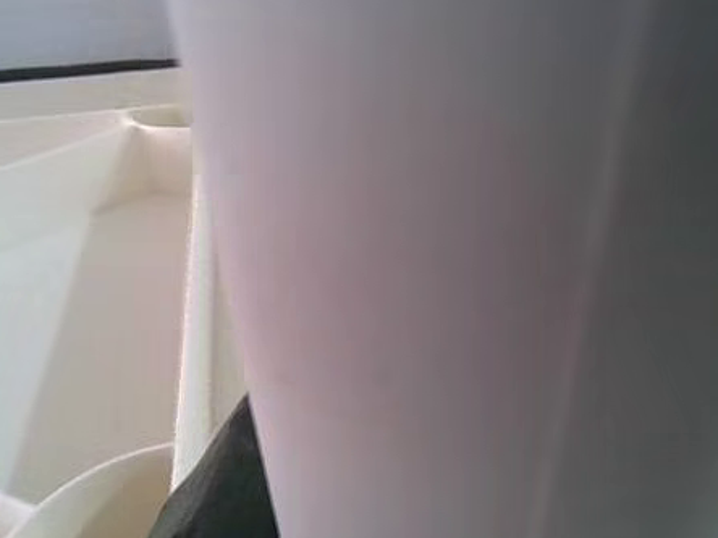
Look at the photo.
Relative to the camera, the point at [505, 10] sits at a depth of 41 millimeters.
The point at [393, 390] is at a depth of 55 millimeters.
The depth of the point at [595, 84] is 41 millimeters.
